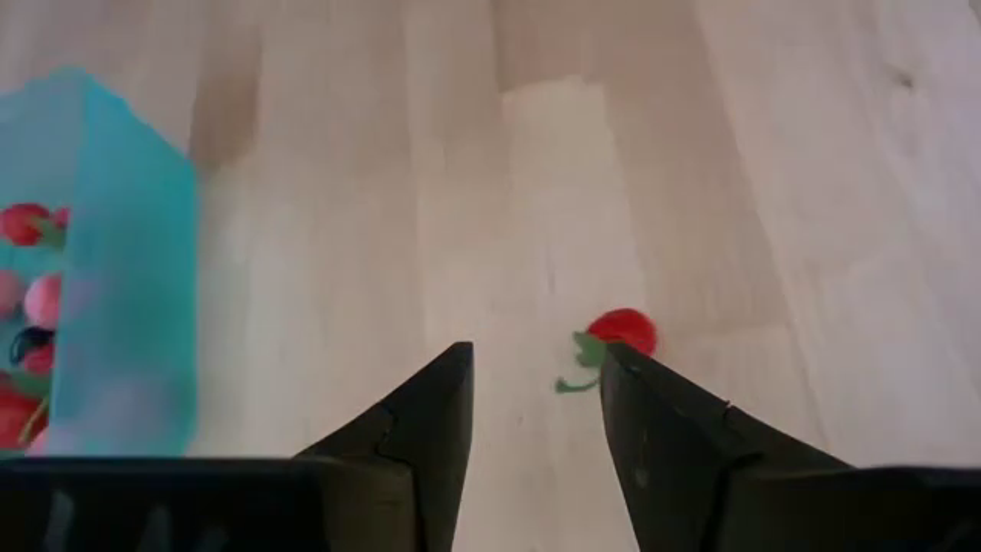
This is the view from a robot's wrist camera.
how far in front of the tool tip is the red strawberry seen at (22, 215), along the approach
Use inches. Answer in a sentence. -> The forward distance from the fingertips along the approach axis to the red strawberry seen at (22, 215) is 7 inches.
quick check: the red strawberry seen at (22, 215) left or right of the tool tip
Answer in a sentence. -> The red strawberry seen at (22, 215) lies to the gripper's left.
